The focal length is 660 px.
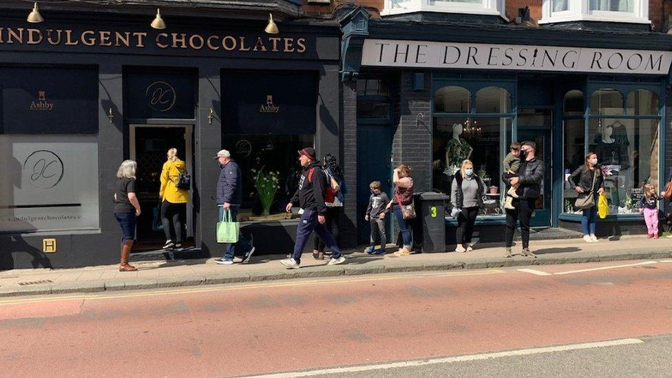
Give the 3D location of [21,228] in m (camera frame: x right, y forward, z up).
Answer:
(-5.59, 11.75, -0.70)

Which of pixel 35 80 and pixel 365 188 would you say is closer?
pixel 35 80

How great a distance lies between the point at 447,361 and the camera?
19.3 ft

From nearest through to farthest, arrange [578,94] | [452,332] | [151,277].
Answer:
1. [452,332]
2. [151,277]
3. [578,94]

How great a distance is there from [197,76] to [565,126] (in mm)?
8410

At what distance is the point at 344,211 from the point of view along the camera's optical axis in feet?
43.4

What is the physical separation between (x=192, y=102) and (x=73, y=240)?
3301 mm

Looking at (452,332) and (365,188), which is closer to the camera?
(452,332)

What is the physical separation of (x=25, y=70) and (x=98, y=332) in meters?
6.42

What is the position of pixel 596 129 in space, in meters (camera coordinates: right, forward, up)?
(5.93, 15.02, 1.35)

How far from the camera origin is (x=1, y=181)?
11758mm

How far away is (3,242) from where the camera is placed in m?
11.4

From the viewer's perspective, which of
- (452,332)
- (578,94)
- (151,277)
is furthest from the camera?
(578,94)

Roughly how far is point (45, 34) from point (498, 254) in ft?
29.6

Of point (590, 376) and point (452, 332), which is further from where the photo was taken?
point (452, 332)

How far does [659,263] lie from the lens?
1177 centimetres

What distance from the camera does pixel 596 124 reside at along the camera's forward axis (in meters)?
15.0

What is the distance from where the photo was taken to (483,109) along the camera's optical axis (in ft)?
46.9

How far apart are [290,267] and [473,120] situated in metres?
5.69

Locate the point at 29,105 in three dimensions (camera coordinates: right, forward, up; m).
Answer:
(-5.42, 11.70, 1.48)

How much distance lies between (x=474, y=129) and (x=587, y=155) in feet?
8.53

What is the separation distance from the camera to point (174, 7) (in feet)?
38.0

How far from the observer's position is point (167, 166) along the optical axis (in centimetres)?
1202
